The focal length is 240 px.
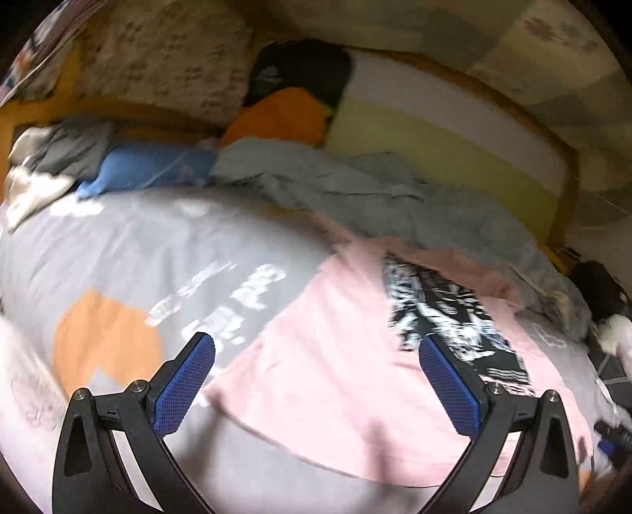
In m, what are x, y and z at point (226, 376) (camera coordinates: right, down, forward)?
(-0.063, 0.080, 0.152)

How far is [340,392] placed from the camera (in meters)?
0.166

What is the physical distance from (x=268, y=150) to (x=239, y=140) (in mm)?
122

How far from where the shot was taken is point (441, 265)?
553 millimetres

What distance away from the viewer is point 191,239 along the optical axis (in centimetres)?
32.0

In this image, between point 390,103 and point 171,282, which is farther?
point 390,103

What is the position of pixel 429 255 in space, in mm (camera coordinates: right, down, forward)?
(296, -23, 579)

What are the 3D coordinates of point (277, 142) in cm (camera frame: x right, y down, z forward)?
(-13.0, -42.6, 77.2)

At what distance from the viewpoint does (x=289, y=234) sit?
0.483 metres

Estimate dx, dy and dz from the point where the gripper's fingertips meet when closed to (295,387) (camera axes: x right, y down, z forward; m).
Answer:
(-0.014, 0.054, 0.028)

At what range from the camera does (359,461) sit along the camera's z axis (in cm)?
11.7

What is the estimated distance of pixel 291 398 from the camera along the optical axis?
0.150 m

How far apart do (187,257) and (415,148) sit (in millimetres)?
1134

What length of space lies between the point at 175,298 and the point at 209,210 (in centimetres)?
30.9

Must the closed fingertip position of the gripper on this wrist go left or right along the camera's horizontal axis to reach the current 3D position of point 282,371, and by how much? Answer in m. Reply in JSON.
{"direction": "left", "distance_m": 0.024}

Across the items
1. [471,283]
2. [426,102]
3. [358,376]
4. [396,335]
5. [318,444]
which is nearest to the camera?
[318,444]

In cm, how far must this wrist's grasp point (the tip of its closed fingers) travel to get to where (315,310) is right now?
12.7

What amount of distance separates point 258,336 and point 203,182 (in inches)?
24.91

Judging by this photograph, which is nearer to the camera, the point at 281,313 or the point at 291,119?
the point at 281,313

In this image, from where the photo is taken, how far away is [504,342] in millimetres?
286

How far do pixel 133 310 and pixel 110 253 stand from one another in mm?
110

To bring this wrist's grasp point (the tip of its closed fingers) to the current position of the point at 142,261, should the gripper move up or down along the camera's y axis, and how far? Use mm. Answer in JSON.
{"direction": "up", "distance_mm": 38}

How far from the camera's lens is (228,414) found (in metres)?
0.127

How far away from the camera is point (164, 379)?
66mm

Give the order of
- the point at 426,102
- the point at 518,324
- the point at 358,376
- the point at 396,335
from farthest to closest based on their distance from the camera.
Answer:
the point at 426,102 → the point at 518,324 → the point at 396,335 → the point at 358,376

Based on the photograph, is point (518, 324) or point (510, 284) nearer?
point (518, 324)

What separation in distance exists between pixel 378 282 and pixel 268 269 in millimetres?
178
